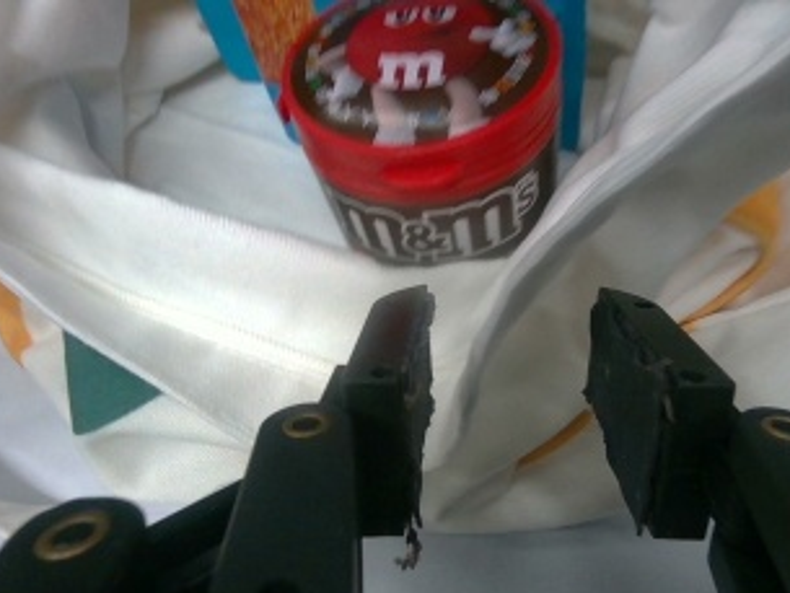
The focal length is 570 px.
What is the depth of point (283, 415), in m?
0.072
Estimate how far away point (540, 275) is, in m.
0.092
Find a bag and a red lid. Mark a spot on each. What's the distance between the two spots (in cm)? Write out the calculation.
Bag: at (102, 231), depth ~ 13.1 cm
Red lid: at (420, 94), depth ~ 11.6 cm
Offset across the image ~ 8.0 cm
Depth offset = 13.1 - 11.6 = 1.5 cm
Straight-line distance = sqrt(offset across the image**2 + depth offset**2) = sqrt(8.0**2 + 1.5**2) = 8.1 cm
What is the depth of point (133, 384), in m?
0.144
